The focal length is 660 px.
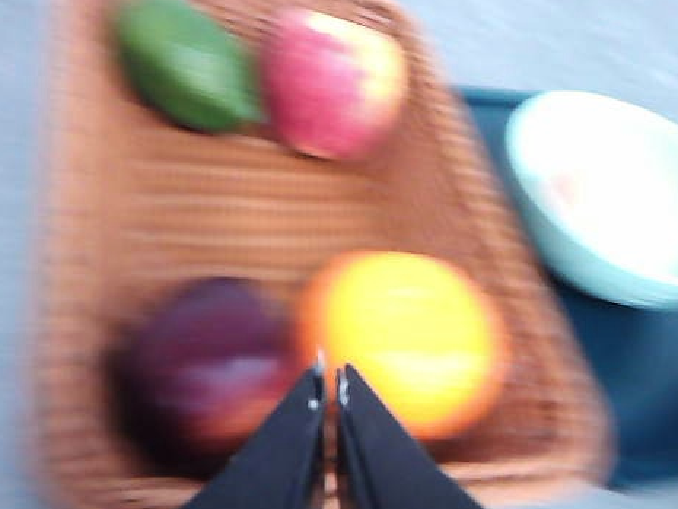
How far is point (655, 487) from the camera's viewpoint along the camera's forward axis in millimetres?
317

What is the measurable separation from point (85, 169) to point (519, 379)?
0.195 metres

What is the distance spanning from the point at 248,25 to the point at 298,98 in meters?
0.082

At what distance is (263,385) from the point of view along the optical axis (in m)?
0.226

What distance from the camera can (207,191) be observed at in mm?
341

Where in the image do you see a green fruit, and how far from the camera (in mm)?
[185,60], 324 mm

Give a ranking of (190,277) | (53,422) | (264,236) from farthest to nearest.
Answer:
1. (264,236)
2. (190,277)
3. (53,422)

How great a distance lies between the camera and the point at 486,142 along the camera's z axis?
1.448 feet

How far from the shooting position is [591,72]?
540 mm

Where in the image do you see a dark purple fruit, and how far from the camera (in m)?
[209,368], 0.219 m

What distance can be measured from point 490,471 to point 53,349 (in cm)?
15.1

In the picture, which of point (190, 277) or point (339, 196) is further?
point (339, 196)

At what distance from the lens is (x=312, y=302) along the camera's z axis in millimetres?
267

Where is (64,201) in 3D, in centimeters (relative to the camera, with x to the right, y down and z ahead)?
(-10.3, -2.0, 24.8)

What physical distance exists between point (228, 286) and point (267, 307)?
16 millimetres

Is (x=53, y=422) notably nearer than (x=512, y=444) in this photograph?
Yes

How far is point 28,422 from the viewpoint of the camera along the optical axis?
26.2 centimetres

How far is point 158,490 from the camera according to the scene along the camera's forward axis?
0.196m

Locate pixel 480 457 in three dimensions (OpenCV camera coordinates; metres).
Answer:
(0.054, 0.078, 0.259)
